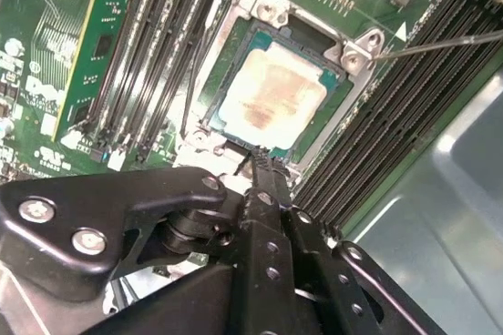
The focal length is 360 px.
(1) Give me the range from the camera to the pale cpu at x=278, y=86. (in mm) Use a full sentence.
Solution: In this image, the depth of the pale cpu at x=278, y=86 is roughly 173 millimetres.
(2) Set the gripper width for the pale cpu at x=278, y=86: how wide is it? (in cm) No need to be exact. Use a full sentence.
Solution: To fit around the pale cpu at x=278, y=86, the fingers should spread 4 centimetres.
